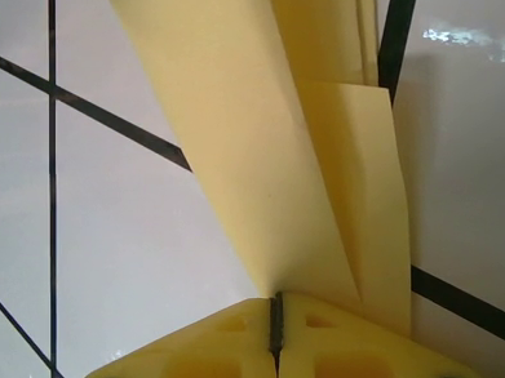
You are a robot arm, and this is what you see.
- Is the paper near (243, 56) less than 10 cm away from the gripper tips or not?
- yes
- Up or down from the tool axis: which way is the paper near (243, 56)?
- up
